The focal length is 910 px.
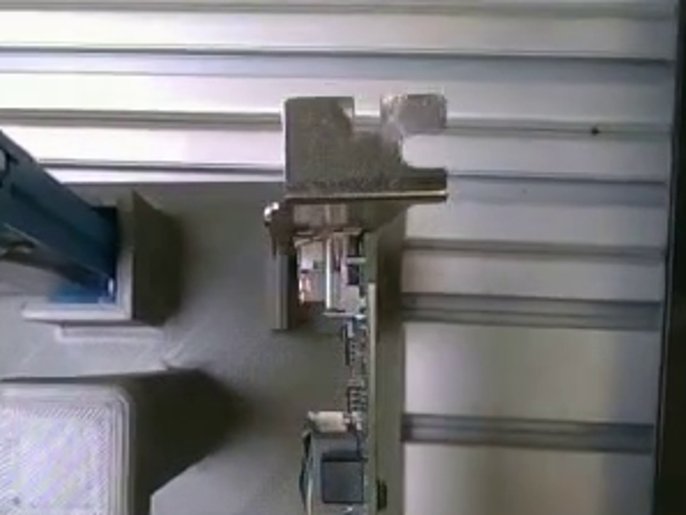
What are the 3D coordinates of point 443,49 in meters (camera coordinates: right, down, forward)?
(0.032, -0.068, 0.308)

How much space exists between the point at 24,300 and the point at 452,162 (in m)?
0.15

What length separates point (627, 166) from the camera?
0.30 metres

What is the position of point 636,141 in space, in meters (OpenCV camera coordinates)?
(0.093, -0.037, 0.304)

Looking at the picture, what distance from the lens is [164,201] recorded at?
11.69 inches

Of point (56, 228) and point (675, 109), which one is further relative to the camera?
point (675, 109)

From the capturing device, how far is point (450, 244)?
0.30 m

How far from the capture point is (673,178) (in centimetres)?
28.5

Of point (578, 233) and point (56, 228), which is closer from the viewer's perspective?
point (56, 228)

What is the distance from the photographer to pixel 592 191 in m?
0.30

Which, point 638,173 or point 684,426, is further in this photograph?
point 638,173

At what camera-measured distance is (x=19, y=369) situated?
0.29 metres

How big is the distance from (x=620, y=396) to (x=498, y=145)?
8.9 centimetres

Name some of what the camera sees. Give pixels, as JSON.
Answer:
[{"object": "bracket", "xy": [353, 175]}]

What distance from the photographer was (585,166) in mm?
303

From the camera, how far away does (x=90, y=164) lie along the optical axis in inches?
11.97

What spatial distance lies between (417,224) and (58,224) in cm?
13.4

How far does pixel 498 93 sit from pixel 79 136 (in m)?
0.14
